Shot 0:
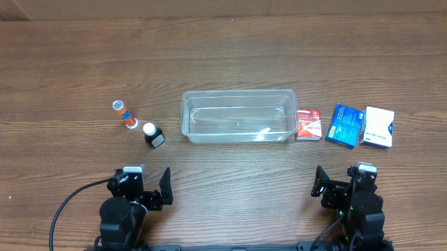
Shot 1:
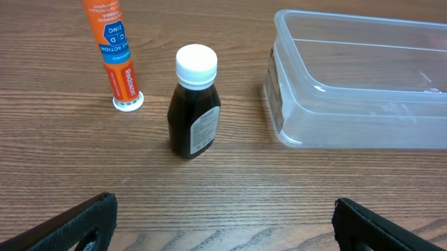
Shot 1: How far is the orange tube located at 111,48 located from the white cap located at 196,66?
Around 96 millimetres, point to point.

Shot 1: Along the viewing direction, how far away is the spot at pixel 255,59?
I'd say 354 millimetres.

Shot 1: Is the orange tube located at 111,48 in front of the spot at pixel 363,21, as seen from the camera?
Yes.

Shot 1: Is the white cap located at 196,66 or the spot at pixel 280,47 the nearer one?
Pretty sure it's the white cap located at 196,66.

